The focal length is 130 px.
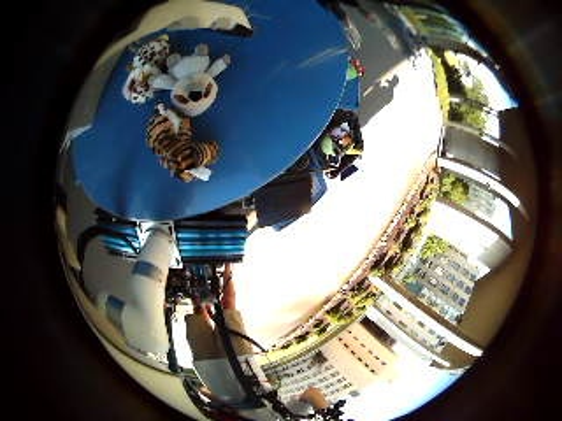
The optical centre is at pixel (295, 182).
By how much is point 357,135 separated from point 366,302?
6.772m

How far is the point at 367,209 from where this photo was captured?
2.548 m

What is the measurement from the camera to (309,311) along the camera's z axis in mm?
3111

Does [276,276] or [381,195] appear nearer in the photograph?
[276,276]

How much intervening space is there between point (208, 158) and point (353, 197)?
226.4cm

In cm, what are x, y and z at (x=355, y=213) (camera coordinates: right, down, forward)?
(115.9, 37.4, 233.7)

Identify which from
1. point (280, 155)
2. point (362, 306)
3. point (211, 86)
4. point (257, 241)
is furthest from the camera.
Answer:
point (362, 306)

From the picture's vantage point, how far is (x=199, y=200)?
27.9 cm

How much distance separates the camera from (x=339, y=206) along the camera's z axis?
2018 mm

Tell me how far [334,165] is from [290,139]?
0.846 m

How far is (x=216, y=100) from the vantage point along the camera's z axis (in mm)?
223

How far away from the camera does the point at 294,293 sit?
89.70 inches

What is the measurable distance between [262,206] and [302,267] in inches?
73.98

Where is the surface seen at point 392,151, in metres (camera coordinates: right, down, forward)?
(2.136, -0.901, 2.369)

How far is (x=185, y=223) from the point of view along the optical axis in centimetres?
30.6

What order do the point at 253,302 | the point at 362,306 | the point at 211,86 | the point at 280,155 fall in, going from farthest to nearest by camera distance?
the point at 362,306, the point at 253,302, the point at 280,155, the point at 211,86

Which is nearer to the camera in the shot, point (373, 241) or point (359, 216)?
point (359, 216)

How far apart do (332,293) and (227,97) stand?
4.705m

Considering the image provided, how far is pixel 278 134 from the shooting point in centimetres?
32.3

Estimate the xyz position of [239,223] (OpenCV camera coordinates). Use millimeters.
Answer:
(-172, 97, 398)

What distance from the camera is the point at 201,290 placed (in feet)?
1.413

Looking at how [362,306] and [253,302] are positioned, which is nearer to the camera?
[253,302]

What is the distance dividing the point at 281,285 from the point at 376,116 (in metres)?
3.261
